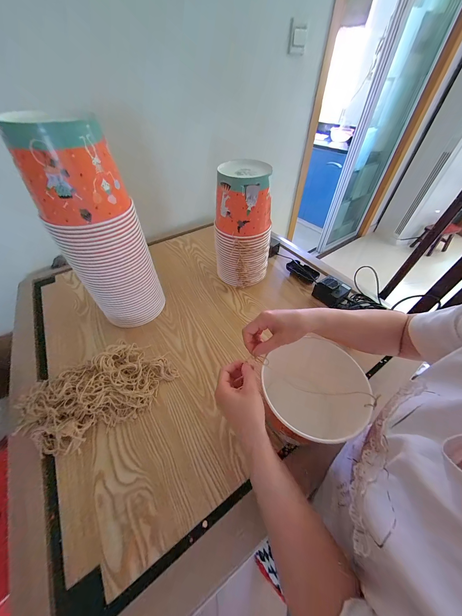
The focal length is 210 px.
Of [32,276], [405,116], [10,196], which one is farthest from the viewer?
[405,116]

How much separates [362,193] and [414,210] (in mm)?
643

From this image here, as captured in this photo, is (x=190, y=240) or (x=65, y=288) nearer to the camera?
(x=65, y=288)

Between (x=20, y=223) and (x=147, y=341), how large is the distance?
1.965 feet

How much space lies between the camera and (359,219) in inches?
78.85

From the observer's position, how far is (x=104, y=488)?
1.107ft

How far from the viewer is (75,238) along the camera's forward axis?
42.1 cm

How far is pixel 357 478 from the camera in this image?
26.0 cm

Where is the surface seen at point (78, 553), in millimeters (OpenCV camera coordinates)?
(-212, 342, 291)

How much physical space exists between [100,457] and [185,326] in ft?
1.002

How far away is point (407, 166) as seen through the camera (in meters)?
1.763

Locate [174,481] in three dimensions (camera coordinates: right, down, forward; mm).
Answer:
(-93, 288, 346)

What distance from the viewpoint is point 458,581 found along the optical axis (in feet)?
0.457

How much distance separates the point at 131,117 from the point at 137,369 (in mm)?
639

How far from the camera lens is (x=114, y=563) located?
0.286m

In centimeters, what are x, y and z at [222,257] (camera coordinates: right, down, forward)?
(-2.6, -14.7, 60.4)

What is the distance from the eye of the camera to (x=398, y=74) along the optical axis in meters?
1.181

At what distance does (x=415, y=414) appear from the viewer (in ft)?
0.811

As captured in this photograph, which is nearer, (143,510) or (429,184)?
(143,510)

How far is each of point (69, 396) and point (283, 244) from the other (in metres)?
0.786

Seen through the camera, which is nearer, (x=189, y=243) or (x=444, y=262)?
(x=189, y=243)

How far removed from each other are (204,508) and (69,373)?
0.351 m

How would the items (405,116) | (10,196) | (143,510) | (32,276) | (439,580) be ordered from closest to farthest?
(439,580) < (143,510) < (10,196) < (32,276) < (405,116)
